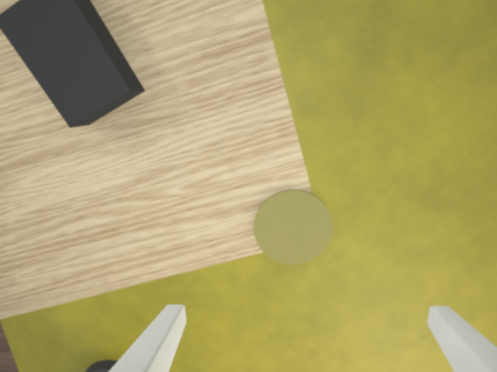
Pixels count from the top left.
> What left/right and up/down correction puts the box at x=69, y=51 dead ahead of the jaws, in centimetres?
left by 20.4, up by 11.8
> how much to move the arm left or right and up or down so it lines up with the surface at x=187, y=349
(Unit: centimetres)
left by 13.8, down by 25.4
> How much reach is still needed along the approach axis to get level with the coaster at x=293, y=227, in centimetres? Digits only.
26.4
